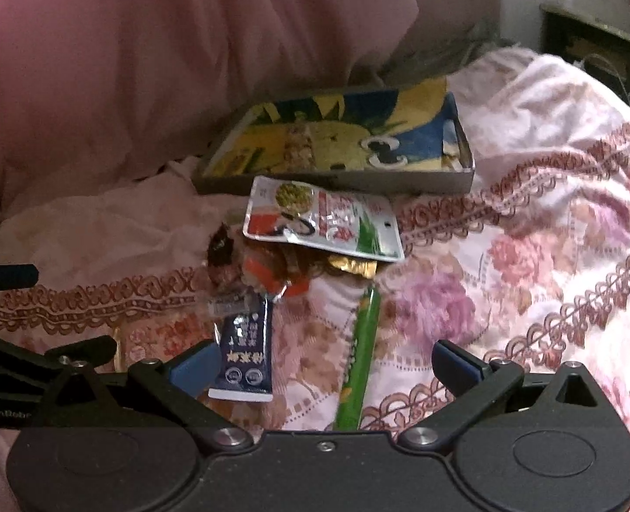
<question>Tell me the distance between the camera and the point at (192, 44).</question>
<answer>44.3 centimeters</answer>
<question>Tell me the distance between the camera and the point at (213, 218).</question>
<answer>36.3 centimeters</answer>
<question>Tell me the distance between the camera and the point at (257, 66).</question>
<answer>49.3 centimeters</answer>
<question>Tell me the distance between the camera and the point at (465, 24).</question>
<answer>60.1 centimeters</answer>
<question>Tell me the distance between the camera and the point at (307, 238).</question>
<answer>30.2 centimeters</answer>
<question>Tell me the distance between the camera and the point at (297, 20).</question>
<answer>44.3 centimeters</answer>
